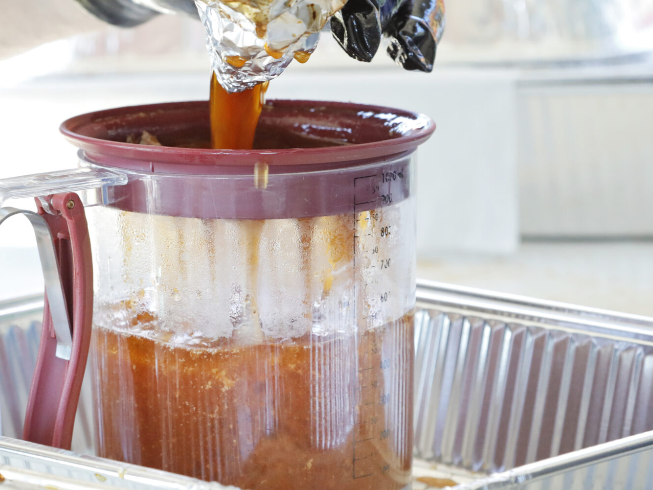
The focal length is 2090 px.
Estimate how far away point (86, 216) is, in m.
0.779
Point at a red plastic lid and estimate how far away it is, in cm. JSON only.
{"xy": [260, 175], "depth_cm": 74.7}
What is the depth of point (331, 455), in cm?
77.0
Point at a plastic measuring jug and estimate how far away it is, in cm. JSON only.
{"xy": [217, 296], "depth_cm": 75.3}
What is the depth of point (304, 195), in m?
0.755
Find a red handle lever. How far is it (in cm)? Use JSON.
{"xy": [78, 303], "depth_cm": 77.4}
